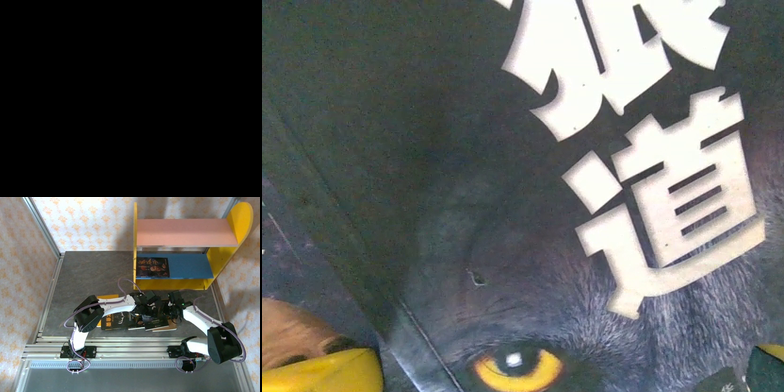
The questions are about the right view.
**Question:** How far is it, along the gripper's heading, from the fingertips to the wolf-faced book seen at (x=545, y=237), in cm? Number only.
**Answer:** 1.1

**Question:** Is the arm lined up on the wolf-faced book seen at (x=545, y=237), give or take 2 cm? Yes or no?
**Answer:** No.

